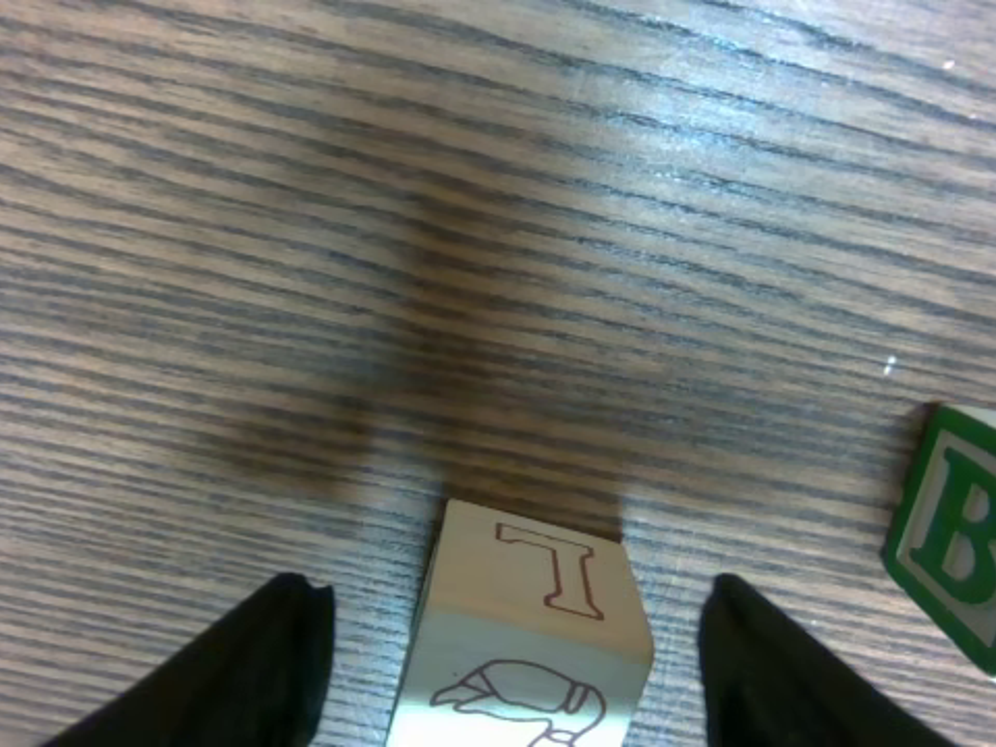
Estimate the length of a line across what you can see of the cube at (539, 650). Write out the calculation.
Real size ≈ 3.0 cm
Edges: (417, 621), (645, 676)
Size in the image = √((645 − 417)² + (676 − 621)²) = 235 px
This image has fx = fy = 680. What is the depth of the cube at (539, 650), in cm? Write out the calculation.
Depth = focal length × real size / size in the image = 680 × 3.0 / 235 = 8.7 cm
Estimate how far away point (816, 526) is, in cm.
11.2
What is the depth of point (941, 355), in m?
0.104
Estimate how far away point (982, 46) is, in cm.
9.4
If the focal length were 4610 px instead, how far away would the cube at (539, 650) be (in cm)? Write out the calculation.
Depth = focal length × real size / size in the image = 4610 × 3.0 / 235 = 58.9 cm
